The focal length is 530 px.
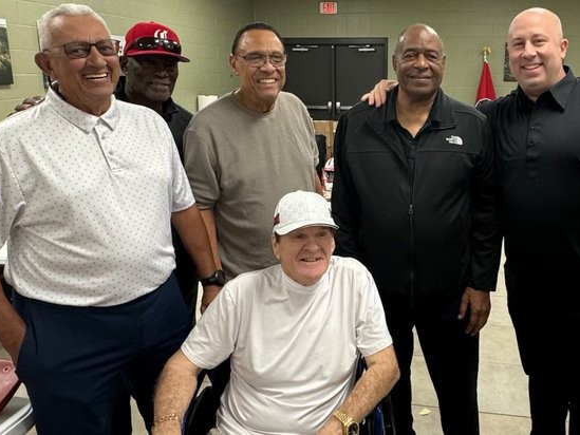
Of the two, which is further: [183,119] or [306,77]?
[306,77]

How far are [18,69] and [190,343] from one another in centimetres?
296

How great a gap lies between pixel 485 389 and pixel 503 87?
20.6 feet

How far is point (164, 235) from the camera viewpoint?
1.62 meters

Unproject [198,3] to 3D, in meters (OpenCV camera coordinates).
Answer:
(-1.08, -2.53, 6.23)

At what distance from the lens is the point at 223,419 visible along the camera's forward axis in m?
1.62

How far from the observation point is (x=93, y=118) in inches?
57.9

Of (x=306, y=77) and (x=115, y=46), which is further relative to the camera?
(x=306, y=77)

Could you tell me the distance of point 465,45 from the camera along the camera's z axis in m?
7.84

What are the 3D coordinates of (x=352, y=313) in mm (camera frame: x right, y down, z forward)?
(192, 294, 1621)

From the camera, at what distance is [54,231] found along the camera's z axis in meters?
1.41

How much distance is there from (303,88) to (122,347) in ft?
23.8

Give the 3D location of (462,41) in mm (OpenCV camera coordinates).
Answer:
(2564, -2618, 7826)

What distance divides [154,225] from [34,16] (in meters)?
2.98

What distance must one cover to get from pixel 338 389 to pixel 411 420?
28.3 inches

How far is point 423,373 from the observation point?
9.60 feet

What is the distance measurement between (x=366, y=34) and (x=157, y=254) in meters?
7.28

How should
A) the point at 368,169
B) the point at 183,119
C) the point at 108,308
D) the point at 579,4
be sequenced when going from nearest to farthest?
the point at 108,308 → the point at 368,169 → the point at 183,119 → the point at 579,4

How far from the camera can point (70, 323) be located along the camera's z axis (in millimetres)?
1479

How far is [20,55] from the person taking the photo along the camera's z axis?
3.68 meters

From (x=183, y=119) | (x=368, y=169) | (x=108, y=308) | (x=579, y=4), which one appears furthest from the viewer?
(x=579, y=4)

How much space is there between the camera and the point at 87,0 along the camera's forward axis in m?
4.21

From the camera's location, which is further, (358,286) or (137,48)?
(137,48)
